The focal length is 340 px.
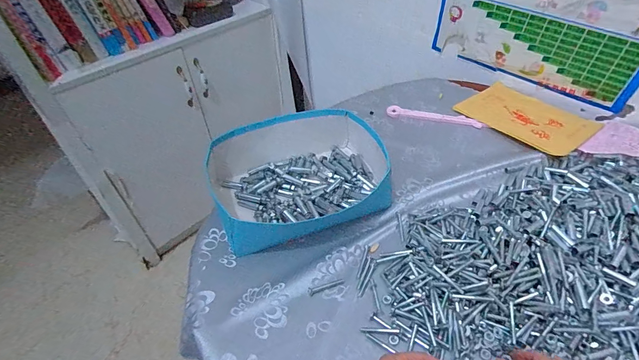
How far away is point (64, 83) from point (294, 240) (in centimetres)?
84.1

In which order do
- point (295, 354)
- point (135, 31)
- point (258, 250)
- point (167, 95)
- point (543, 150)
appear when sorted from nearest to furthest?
point (295, 354) < point (258, 250) < point (543, 150) < point (135, 31) < point (167, 95)

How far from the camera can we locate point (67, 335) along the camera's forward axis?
1241 mm

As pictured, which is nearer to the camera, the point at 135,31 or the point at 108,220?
the point at 135,31

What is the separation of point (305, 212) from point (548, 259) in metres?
0.367

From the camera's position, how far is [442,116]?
801 mm

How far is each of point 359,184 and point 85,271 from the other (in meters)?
1.458

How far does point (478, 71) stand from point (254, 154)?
657mm

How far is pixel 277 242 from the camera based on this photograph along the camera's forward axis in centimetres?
55.5

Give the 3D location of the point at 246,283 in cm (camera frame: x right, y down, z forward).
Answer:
(-10.9, 15.7, 51.8)

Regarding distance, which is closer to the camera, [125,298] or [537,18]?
[537,18]

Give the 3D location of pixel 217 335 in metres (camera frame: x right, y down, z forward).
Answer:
(-0.139, 0.211, 0.467)

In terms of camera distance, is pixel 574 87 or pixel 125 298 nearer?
pixel 574 87

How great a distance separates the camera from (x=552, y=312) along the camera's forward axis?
433 millimetres

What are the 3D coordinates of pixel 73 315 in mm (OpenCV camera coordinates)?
(-928, 510, 1310)

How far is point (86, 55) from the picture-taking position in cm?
102.6

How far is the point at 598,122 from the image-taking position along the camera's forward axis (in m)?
0.759

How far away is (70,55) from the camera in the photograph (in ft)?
3.213

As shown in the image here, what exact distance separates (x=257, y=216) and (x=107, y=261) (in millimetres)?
1316

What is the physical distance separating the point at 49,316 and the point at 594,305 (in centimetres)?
164.5

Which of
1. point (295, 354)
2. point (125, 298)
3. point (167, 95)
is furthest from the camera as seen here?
point (125, 298)

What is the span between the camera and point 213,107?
4.305ft

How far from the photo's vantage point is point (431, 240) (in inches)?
21.03
